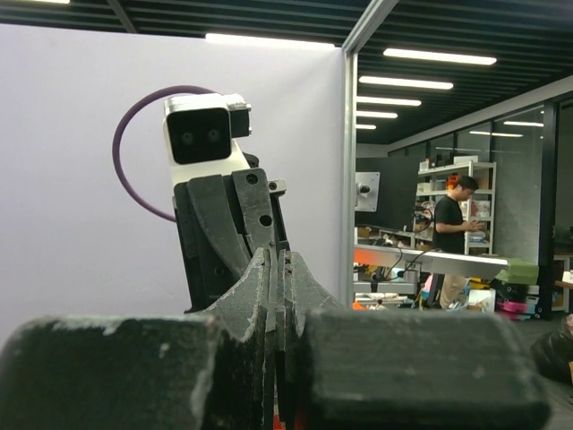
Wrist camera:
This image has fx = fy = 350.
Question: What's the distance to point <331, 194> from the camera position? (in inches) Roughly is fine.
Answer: Point <331, 194> sits about 34 inches away.

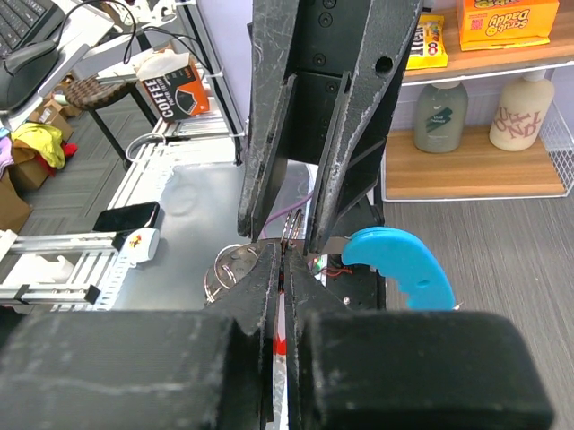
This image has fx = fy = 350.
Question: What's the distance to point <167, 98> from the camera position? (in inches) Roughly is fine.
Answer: Point <167, 98> sits about 36 inches away.

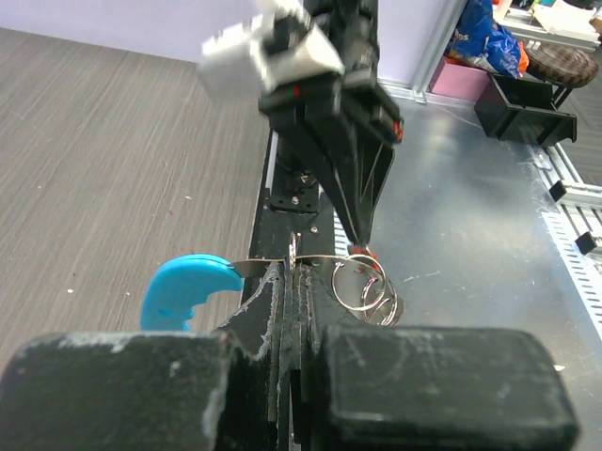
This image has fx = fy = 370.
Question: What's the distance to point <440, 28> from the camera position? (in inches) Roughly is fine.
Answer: Point <440, 28> sits about 27 inches away.

